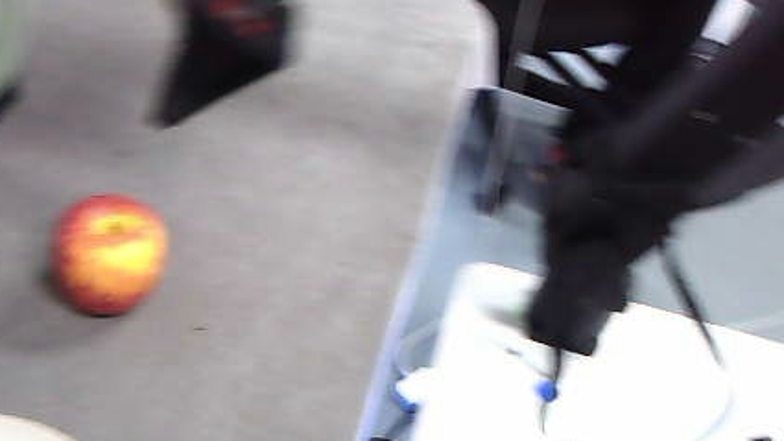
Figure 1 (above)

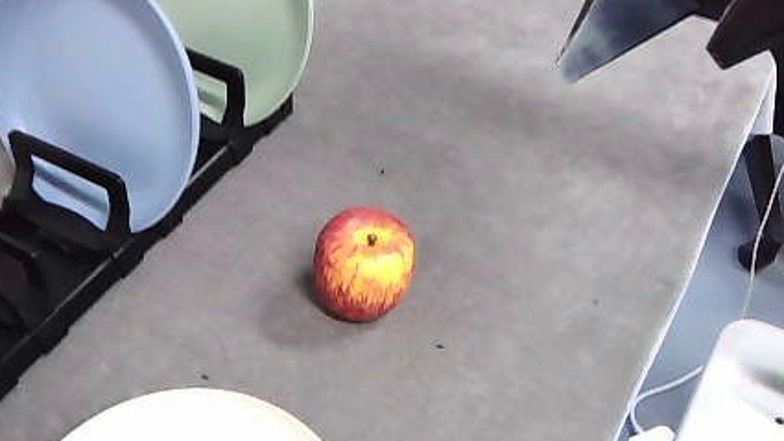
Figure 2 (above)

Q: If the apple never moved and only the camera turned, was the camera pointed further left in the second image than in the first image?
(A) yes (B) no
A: A
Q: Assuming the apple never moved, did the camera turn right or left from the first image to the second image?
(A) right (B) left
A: B
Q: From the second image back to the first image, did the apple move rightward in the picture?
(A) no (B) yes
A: A
